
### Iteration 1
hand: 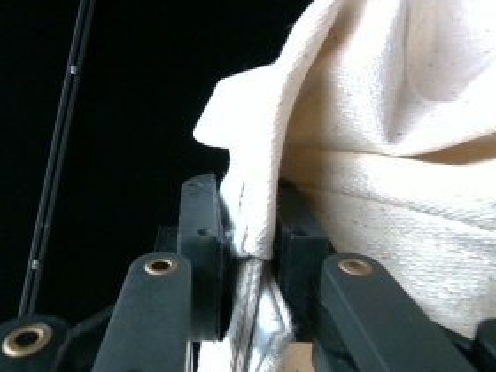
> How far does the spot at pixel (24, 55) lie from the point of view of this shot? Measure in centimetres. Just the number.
99.9
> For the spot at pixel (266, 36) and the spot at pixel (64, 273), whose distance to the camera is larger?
spot at pixel (266, 36)
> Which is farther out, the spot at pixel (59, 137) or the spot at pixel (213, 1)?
spot at pixel (213, 1)
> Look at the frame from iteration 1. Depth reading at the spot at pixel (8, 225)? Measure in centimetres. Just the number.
99.3

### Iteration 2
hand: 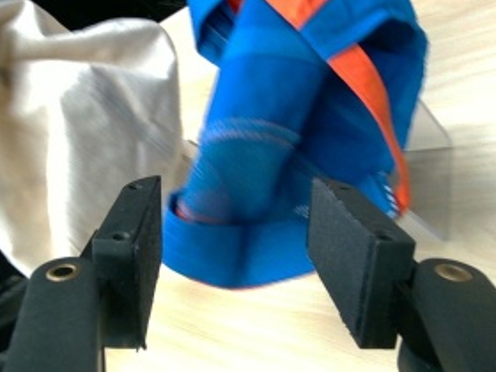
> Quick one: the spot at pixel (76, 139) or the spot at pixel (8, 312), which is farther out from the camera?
spot at pixel (8, 312)
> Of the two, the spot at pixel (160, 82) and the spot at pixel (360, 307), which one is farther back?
spot at pixel (160, 82)
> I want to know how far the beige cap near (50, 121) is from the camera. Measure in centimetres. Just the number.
21.1
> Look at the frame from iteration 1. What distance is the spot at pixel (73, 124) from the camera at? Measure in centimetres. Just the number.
106.0
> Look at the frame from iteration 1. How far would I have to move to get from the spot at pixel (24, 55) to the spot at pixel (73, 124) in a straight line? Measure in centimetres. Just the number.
22.9
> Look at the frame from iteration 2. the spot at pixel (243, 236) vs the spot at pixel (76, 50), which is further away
spot at pixel (76, 50)
